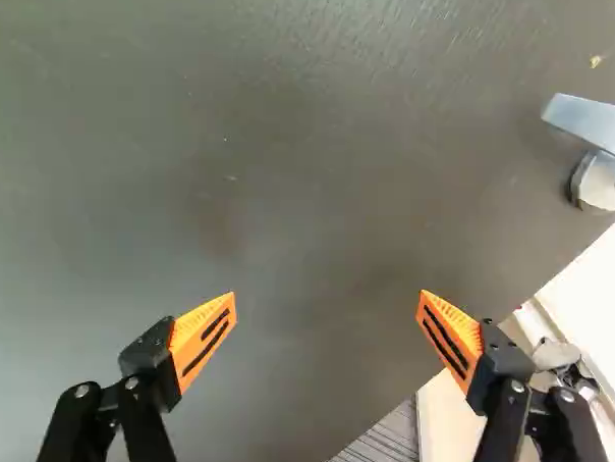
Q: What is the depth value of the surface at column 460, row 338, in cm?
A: 12.2
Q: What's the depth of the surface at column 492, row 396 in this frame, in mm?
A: 98
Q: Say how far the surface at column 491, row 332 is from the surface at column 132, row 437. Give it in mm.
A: 157
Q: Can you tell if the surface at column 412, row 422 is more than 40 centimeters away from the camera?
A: Yes.
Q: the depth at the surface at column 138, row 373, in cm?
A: 10.4
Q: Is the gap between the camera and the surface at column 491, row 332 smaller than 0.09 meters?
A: No.
